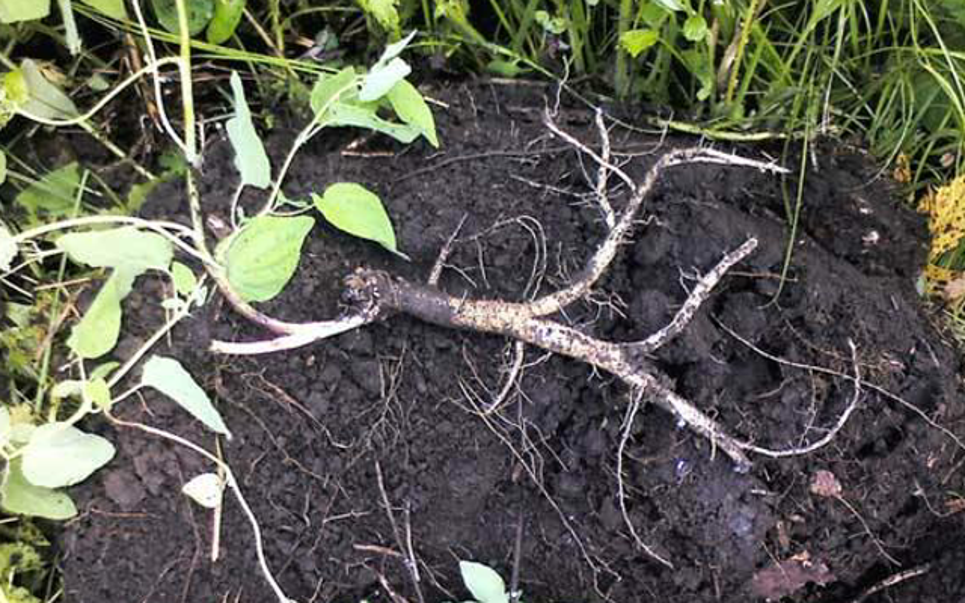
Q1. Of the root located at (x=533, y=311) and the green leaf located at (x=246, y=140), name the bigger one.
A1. root

